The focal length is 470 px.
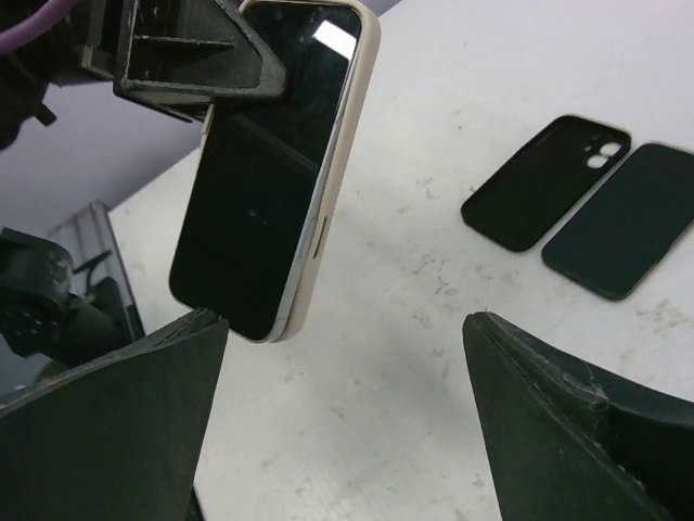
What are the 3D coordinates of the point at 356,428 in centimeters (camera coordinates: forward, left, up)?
(35.2, -0.7, -12.5)

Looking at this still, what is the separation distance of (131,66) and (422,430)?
284mm

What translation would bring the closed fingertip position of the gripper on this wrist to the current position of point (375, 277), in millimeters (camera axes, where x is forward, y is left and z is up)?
(279, -28, 3)

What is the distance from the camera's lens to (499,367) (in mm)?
116

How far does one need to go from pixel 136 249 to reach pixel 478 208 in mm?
429

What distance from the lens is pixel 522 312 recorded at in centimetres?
35.5

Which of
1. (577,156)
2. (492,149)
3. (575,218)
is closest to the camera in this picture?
(575,218)

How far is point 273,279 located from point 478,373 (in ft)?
0.322

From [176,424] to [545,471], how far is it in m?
0.081

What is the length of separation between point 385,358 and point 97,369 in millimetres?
303

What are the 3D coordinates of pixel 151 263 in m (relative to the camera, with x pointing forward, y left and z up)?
(0.572, 0.237, -0.003)

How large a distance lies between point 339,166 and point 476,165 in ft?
0.992

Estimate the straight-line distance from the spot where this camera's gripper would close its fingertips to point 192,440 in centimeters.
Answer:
5.5

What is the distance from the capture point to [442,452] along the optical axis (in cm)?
31.8

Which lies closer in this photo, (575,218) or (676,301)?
(676,301)

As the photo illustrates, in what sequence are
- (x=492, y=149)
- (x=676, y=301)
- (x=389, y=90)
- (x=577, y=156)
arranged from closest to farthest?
(x=676, y=301), (x=577, y=156), (x=492, y=149), (x=389, y=90)

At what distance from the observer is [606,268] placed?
1.125 ft

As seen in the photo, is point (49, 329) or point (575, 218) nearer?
point (575, 218)

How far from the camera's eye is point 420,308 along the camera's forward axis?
391mm

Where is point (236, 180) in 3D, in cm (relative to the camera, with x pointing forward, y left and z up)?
(21.2, 4.9, 3.6)

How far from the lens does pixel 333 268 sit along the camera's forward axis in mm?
454

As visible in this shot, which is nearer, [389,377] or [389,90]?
[389,377]

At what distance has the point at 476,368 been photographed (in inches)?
5.39

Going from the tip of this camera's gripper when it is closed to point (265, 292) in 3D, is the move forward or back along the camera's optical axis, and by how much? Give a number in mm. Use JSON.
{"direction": "forward", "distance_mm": 53}

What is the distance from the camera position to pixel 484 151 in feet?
1.541

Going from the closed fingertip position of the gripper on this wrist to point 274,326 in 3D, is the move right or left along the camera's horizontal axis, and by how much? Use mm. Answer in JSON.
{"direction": "left", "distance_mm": 29}

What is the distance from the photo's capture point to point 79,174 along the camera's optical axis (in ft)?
2.204
